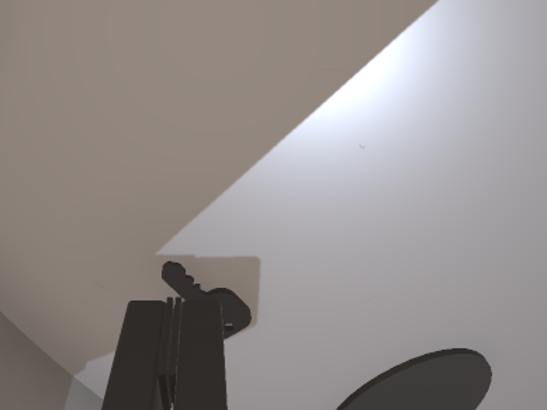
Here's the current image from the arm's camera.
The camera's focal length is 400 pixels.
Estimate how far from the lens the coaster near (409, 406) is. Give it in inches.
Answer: 7.1 inches
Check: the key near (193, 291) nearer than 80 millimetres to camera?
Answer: No
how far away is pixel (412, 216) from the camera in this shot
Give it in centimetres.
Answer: 13.4 centimetres
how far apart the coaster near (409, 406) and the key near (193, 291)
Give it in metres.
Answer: 0.132 metres
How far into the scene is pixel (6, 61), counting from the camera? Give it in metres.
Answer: 0.093 metres
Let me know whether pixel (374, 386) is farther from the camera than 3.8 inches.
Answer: Yes
